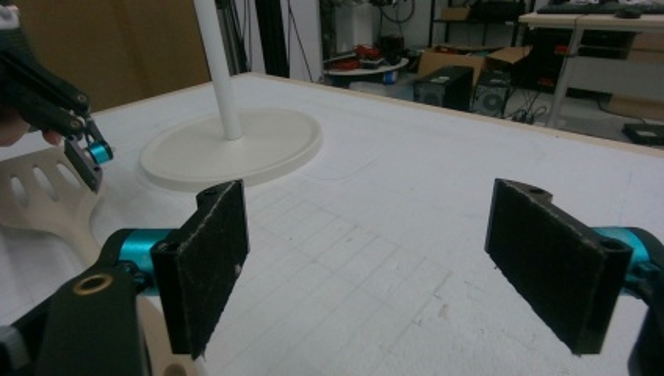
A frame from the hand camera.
### The spot at pixel (196, 310) and the spot at pixel (93, 60): how much farther off is the second one? No need to be exact. Answer in a sentence.
From the viewpoint, the spot at pixel (93, 60) is farther than the spot at pixel (196, 310) by approximately 137 cm.

### What's the straight distance from the spot at pixel (259, 104) over to the spot at pixel (16, 169)? No need to be exact. Answer in a sentence.
The vector from the spot at pixel (259, 104) to the spot at pixel (16, 169) has a length of 32 cm.

### Find the depth of the spot at pixel (259, 104). No need to be exact. Answer in a sentence.
The spot at pixel (259, 104) sits 55 cm from the camera.

### Is the spot at pixel (16, 169) in excess of 60 cm from the lens?
no

### The spot at pixel (32, 215) is how far from the camera? No need to be exact. Answer in a sentence.
The z-distance from the camera to the spot at pixel (32, 215) is 27 cm.

### Where along the depth axis is the spot at pixel (636, 90), counting from the camera? No need to be exact. Answer in a sentence.
The distance from the camera to the spot at pixel (636, 90) is 149 cm.

### Give me the depth of the spot at pixel (69, 39). No need to be exact. Answer in a sentence.
The camera is separated from the spot at pixel (69, 39) by 137 cm.

